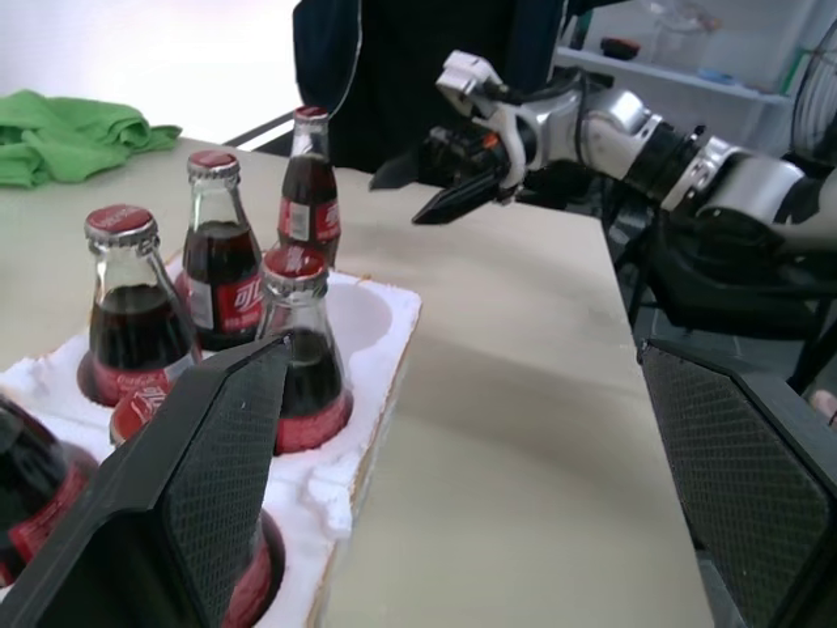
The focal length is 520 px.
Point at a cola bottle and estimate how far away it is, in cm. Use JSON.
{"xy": [309, 209], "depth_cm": 43.2}
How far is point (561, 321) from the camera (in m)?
0.530
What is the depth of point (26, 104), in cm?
66.6
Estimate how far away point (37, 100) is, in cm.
68.4
